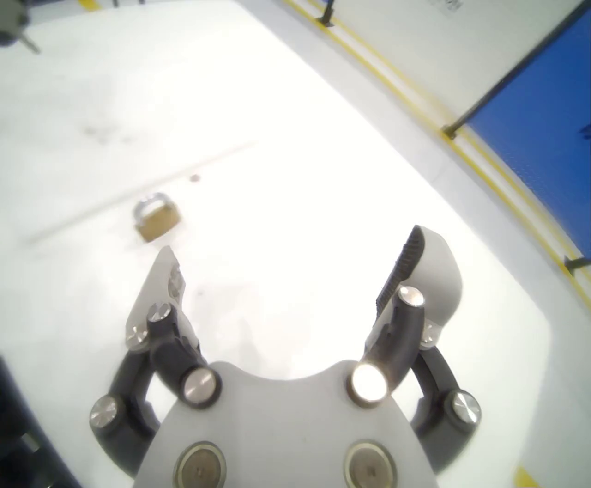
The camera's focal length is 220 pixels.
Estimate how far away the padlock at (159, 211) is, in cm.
21.5
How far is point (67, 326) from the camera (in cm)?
18.8
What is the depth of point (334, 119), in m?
0.413
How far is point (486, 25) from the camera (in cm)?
122.2
